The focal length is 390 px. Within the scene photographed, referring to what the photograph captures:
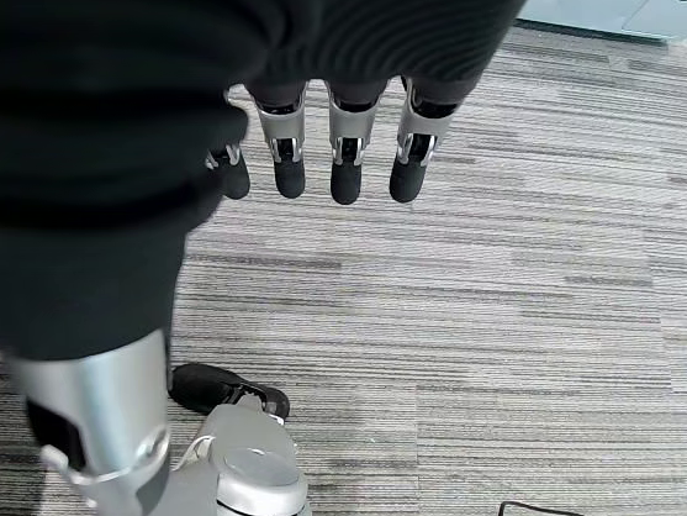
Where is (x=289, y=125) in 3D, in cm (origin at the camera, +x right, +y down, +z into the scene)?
(-2.2, -5.2, 15.5)

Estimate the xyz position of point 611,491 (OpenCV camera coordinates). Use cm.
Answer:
(40.3, 35.3, 59.3)

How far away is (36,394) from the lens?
0.058m

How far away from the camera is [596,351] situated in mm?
668

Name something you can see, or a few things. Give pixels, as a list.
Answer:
- floor (533, 342)

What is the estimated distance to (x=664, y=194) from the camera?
79.6cm

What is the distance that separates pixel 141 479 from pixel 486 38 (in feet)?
0.380

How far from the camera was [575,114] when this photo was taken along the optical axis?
0.827 m

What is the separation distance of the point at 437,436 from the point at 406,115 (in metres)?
0.564

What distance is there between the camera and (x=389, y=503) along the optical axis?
0.547 meters

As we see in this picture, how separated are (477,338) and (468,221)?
0.683 feet

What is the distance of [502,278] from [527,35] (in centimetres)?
54.2

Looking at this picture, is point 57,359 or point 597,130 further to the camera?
point 597,130

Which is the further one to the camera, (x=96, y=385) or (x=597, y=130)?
(x=597, y=130)

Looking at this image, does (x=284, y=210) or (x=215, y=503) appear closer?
(x=215, y=503)

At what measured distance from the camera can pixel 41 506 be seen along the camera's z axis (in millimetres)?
480

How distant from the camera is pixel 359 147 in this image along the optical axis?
18.1 cm

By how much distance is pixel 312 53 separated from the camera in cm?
7.2
